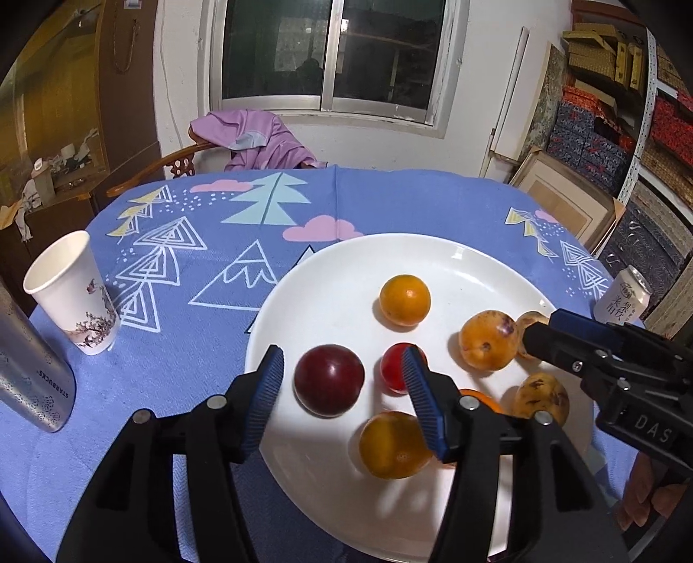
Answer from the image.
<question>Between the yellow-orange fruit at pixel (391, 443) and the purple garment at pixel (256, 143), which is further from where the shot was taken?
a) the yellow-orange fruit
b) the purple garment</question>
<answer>b)</answer>
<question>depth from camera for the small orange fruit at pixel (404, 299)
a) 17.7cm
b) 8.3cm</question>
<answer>a)</answer>
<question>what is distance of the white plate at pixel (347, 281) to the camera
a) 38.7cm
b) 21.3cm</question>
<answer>b)</answer>
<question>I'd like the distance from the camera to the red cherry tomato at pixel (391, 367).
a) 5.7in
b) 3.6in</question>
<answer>a)</answer>
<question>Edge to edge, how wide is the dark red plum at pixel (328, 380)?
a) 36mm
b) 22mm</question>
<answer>a)</answer>
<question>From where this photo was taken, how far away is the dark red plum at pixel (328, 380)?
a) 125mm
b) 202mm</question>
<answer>a)</answer>
